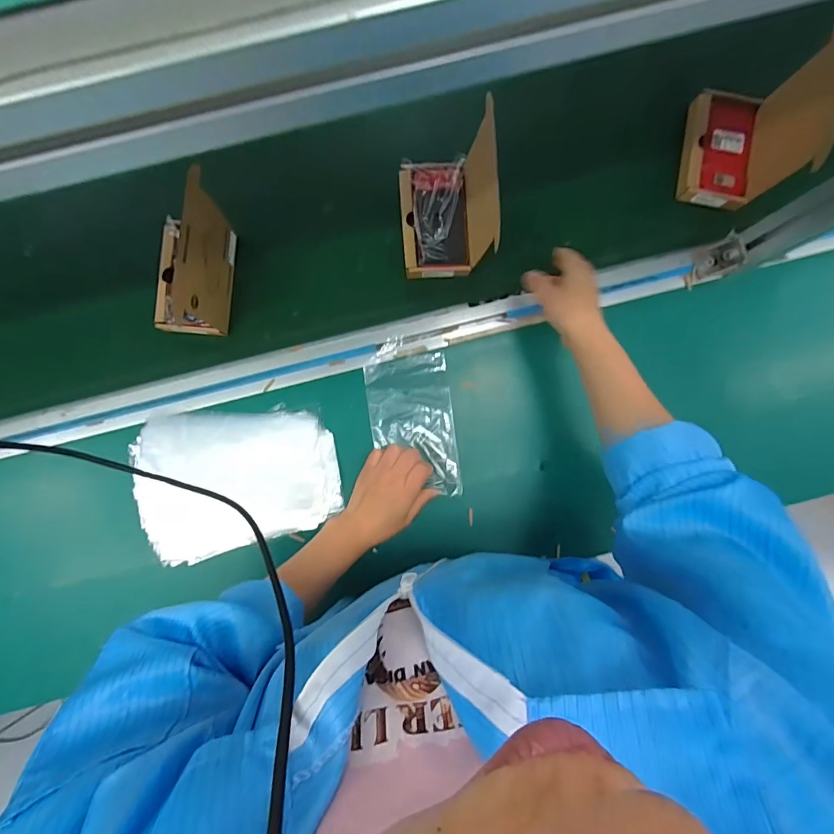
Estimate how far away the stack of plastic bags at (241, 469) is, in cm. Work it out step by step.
Edge pixels: (132, 488), (341, 488)
Actual size ≈ 25.2 cm
Apparent size = 341 - 132 = 209 px
Focal length ≈ 420 px
Depth = focal length * actual size / apparent size = 420 * 25.2 / 209 = 50.6 cm
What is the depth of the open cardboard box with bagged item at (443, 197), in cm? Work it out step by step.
Edge pixels: (487, 93), (495, 252)
Actual size ≈ 19.0 cm
Apparent size = sqrt((495 - 487)^2 + (252 - 93)^2) = 159 px
Depth = focal length * actual size / apparent size = 420 * 19.0 / 159 = 50.2 cm
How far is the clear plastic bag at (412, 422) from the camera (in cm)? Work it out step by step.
Edge pixels: (429, 350), (447, 496)
Actual size ≈ 18.3 cm
Apparent size = sqrt((447 - 429)^2 + (496 - 350)^2) = 147 px
Depth = focal length * actual size / apparent size = 420 * 18.3 / 147 = 52.3 cm
